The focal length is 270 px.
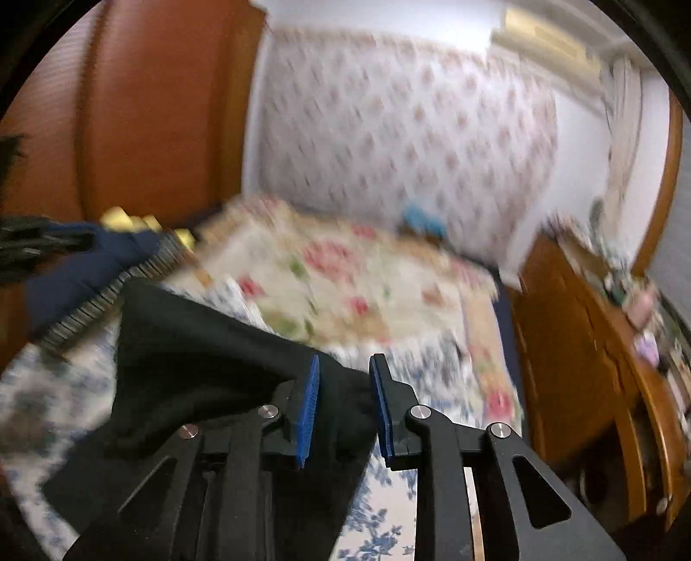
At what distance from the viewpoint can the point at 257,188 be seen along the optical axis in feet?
6.806

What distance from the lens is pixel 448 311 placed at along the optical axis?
99.2 cm

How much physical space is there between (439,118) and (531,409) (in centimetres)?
181.8

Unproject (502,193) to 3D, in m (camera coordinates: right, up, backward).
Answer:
(1.110, 0.666, -1.620)

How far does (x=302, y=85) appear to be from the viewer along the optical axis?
160.2 centimetres

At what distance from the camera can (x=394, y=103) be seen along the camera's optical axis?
1537mm

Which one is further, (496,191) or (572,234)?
(496,191)

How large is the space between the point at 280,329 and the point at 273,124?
1.735 metres

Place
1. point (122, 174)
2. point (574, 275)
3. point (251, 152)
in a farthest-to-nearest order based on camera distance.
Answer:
point (251, 152), point (574, 275), point (122, 174)

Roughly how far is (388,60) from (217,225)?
5.130 feet

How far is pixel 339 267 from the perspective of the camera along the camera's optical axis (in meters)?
1.119

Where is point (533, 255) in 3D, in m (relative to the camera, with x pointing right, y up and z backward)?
(1.277, 0.229, -1.527)

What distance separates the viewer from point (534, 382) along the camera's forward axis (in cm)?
111.3

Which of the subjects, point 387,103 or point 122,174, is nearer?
point 122,174

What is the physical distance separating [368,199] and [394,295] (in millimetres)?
1105

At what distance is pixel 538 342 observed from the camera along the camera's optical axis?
3.936 ft

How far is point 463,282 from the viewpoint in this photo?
1.207 m

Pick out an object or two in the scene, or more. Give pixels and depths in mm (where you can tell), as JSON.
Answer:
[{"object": "black garment", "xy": [194, 367]}, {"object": "wooden wardrobe", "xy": [143, 121], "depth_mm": 697}]
